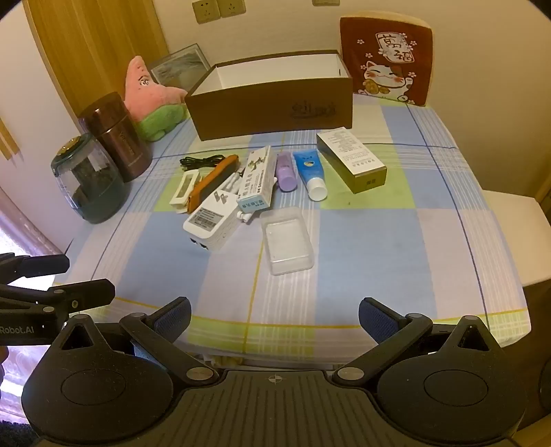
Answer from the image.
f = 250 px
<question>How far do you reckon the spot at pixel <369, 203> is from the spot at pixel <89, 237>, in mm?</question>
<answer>525 mm</answer>
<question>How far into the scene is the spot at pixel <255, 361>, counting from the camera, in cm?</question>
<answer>26.0 cm</answer>
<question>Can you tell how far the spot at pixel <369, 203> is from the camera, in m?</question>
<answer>0.366 m</answer>
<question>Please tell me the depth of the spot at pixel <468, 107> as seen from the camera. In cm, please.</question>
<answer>68.9 cm</answer>
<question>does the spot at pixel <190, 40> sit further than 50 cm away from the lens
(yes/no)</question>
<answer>yes</answer>
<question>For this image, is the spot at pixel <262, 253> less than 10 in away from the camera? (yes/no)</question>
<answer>no</answer>
